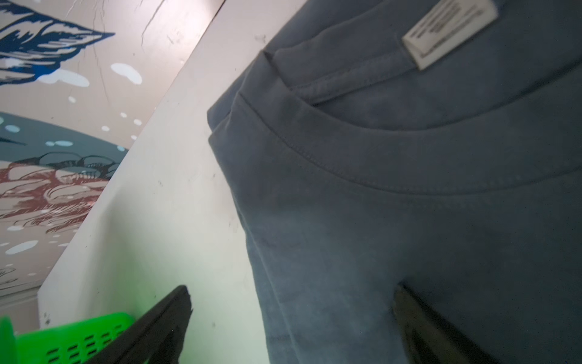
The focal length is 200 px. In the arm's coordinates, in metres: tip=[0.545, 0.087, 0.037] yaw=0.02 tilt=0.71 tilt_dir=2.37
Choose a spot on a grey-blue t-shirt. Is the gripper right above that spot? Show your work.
Grey-blue t-shirt: at (409, 220)
Where the gripper would land: (312, 278)
Gap right in the picture: about 0.048 m
Gap up in the picture: about 0.034 m
Picture right, in the arm's axes = (cos(yaw), sin(yaw)) = (cos(0.02), sin(0.02)) = (1.000, 0.020)
Picture up, in the arm's axes = (-sin(yaw), cos(yaw)) = (-0.020, 1.000)
Move = gap right * picture right + gap up * picture up = 0.048 * (1.000, 0.020) + 0.034 * (-0.020, 1.000) = (0.047, 0.035) m
New position = tip + move = (0.545, 0.087) + (0.047, 0.035) = (0.592, 0.122) m
Length of the move = sqrt(0.047^2 + 0.035^2) = 0.059 m
Lined up (within 0.02 m)? 0.059 >= 0.02, so no
